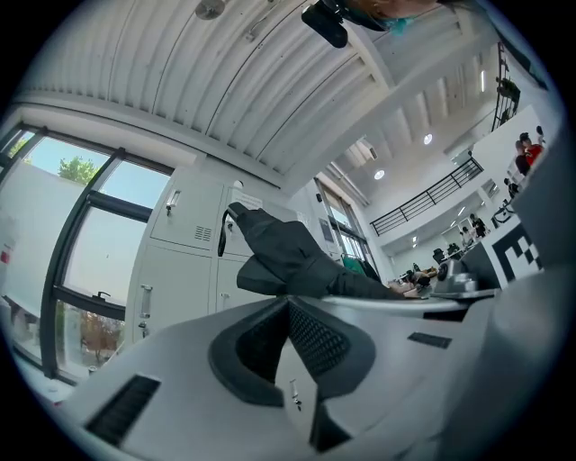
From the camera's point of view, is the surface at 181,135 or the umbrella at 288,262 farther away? The surface at 181,135
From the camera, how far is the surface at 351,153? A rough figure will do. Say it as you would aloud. Four hundred twenty-nine centimetres
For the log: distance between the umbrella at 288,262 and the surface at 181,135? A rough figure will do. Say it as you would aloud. One hundred seventy-seven centimetres
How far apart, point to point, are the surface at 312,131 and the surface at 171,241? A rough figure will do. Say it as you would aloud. One hundred eighty-one centimetres
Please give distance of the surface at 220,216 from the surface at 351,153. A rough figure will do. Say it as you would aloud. Five hundred twenty-three centimetres
